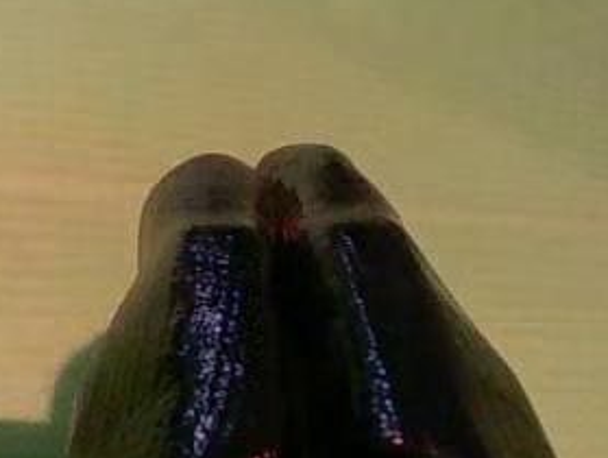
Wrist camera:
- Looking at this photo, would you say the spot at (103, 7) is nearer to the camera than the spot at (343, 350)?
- nope
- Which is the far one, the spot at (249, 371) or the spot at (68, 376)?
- the spot at (68, 376)
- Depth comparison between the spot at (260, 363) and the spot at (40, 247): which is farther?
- the spot at (40, 247)
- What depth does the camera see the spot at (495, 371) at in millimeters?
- 71 mm
